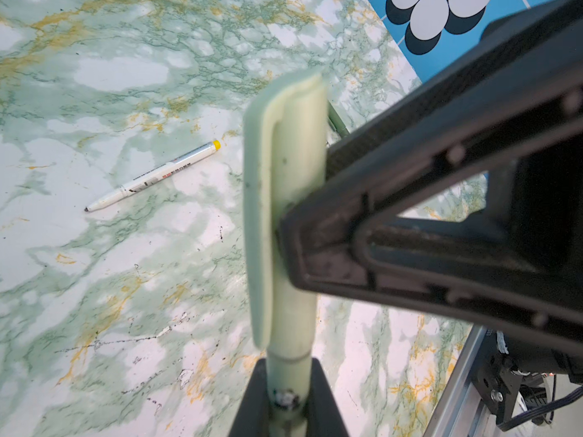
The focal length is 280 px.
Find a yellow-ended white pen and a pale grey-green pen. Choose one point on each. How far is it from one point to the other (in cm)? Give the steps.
Yellow-ended white pen: pixel (150, 177), depth ~ 24.0 cm
Pale grey-green pen: pixel (285, 434), depth ~ 7.4 cm
Difference across the image ~ 14.2 cm
Depth difference = 24.0 - 7.4 = 16.6 cm
Straight-line distance = sqrt(difference across the image**2 + depth difference**2) = sqrt(14.2**2 + 16.6**2) = 21.8 cm
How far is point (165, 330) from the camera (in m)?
0.215
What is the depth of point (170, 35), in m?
0.314
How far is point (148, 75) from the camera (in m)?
0.284
